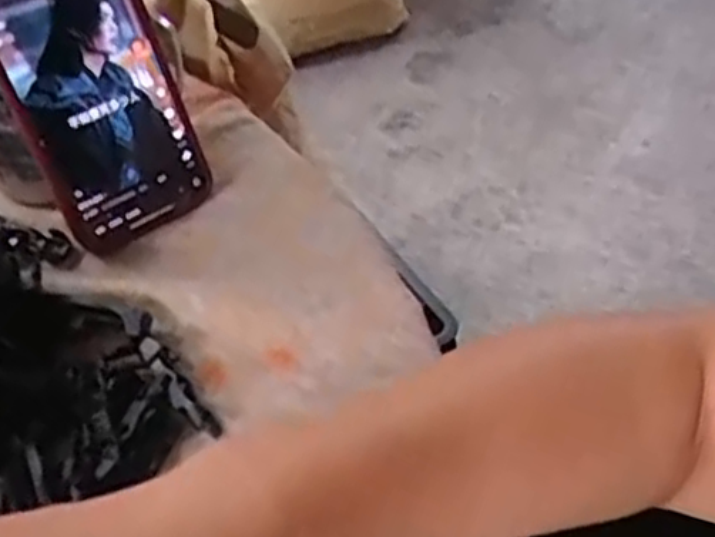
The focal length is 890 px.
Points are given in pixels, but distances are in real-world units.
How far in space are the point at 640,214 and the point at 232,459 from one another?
1296mm

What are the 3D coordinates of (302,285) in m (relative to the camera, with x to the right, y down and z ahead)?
(-0.026, 0.008, 0.417)

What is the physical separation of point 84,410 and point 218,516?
0.130 meters

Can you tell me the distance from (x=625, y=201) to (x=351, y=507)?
1.284 meters

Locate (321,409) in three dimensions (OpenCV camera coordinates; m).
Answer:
(-0.015, 0.059, 0.375)

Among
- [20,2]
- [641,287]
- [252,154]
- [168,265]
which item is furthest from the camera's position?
[641,287]

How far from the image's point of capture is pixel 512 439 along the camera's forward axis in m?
0.312

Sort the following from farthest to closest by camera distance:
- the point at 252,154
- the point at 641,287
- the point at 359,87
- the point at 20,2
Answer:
the point at 359,87, the point at 641,287, the point at 252,154, the point at 20,2

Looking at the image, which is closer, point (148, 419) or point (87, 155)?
point (148, 419)

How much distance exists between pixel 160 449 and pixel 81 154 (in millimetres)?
150

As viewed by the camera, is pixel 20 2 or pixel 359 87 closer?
pixel 20 2

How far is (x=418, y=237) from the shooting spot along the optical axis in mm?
1444

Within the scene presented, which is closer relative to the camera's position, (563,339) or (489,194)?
(563,339)

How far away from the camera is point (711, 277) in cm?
141.0

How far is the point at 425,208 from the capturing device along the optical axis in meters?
1.461

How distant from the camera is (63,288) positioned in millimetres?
415

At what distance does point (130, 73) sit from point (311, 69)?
3.883 ft

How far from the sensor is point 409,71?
1.589 meters

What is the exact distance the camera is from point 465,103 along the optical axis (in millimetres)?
1556

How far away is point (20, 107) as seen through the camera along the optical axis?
406 millimetres

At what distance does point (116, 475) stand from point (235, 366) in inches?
2.73

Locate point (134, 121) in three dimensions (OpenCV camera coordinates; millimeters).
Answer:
(-109, -72, 434)

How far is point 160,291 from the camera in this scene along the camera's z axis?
0.414m
